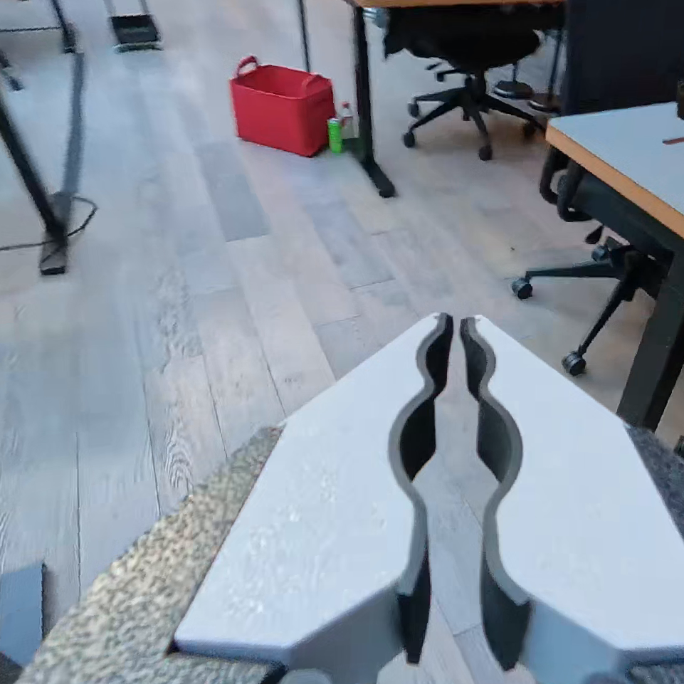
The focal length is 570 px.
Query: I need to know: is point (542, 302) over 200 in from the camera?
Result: no
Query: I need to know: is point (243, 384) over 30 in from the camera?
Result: yes
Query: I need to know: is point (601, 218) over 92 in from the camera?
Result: no
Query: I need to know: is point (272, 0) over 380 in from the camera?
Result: no
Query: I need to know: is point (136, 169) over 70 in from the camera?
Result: yes
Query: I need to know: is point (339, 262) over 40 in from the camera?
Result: yes
